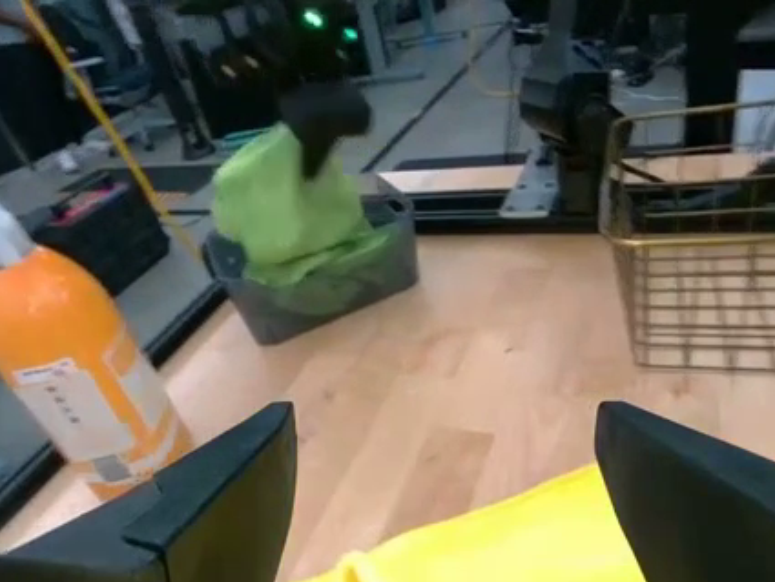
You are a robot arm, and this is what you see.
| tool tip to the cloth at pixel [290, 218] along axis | 43.5cm |
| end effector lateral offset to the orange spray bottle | 22.3cm to the left |
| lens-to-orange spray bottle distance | 37.7cm |
